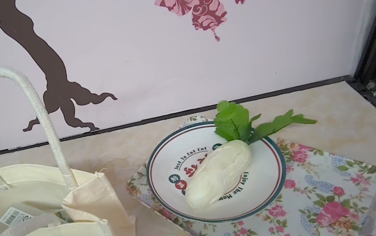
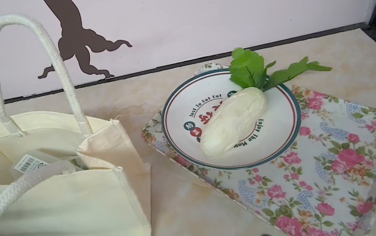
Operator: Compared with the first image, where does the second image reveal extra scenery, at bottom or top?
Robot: bottom
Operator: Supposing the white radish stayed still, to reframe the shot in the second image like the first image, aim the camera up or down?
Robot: up
